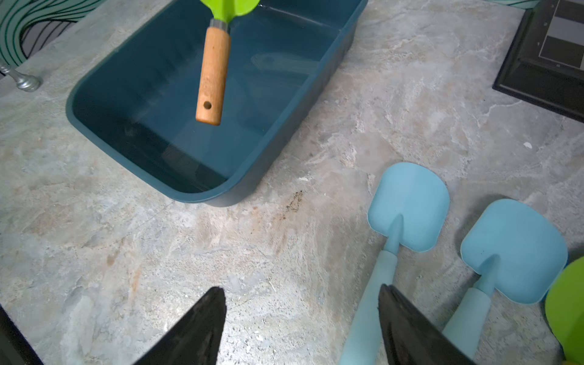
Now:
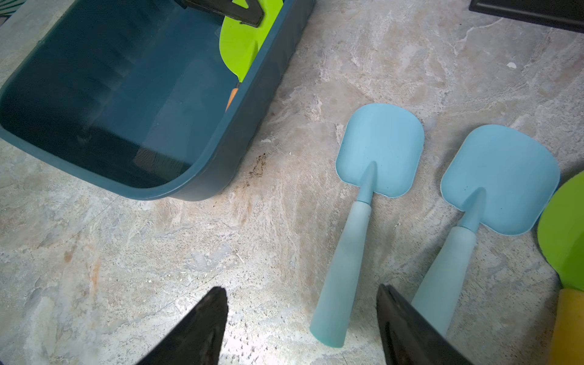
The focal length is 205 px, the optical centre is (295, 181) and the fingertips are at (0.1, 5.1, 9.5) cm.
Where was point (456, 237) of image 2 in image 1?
[472, 298]
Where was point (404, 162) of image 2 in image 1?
[428, 220]
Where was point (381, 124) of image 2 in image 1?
[410, 182]
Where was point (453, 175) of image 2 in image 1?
[473, 239]
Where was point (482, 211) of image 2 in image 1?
[497, 277]
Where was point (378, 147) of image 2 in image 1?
[407, 203]
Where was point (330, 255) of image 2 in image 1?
[356, 297]
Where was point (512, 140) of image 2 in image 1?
[526, 216]
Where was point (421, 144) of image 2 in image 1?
[446, 206]
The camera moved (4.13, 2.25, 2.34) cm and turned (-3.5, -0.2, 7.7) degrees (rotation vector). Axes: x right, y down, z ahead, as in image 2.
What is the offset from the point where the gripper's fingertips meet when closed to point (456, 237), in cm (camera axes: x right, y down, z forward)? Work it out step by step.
In image 1: (472, 298)
Lens distortion: small
Corrected for the turn = (472, 298) rotated by (3.5, 0.2, -7.7) degrees = (481, 258)
Shift in x = 481 − 456 = 25 px
Pixels from centre = 481 − 295 = 186 px
Depth = (focal length × move right − pixels from centre × move ahead) / shift = (205 × 4.13 − 186 × 2.34) / 25 = (846.65 − 435.24) / 25 = 411.41 / 25 = 16.5 cm
Right of the camera ≈ 13.0 cm
Down from the camera ≈ 4.2 cm
Offset = (right, down, depth) − fingertips = (13.0, 4.2, 16.5) − (0.1, 5.1, 9.5) = (12.9, -0.9, 7.0) cm
Would the fingertips close on that exact spot? no
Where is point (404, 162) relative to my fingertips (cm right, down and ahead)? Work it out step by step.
In image 1: (428, 220)
Lens distortion: small
Corrected for the turn = (428, 220) rotated by (3.5, 0.2, -7.7) degrees = (431, 189)
Shift in x = 431 − 404 = 27 px
Pixels from centre = 431 − 295 = 136 px
Depth = (focal length × move right − pixels from centre × move ahead) / shift = (205 × 4.13 − 136 × 2.34) / 27 = (846.65 − 318.24) / 27 = 528.41 / 27 = 19.6 cm
Right of the camera = (x − centre x) × depth / focal length = (404 − 295) × 19.6 / 205 = 10.4 cm
Down from the camera = (y − centre y) × depth / focal length = (162 − 181) × 19.6 / 205 = -1.8 cm
Offset = (right, down, depth) − fingertips = (10.4, -1.8, 19.6) − (0.1, 5.1, 9.5) = (10.3, -6.9, 10.1) cm
Would the fingertips close on that exact spot? no
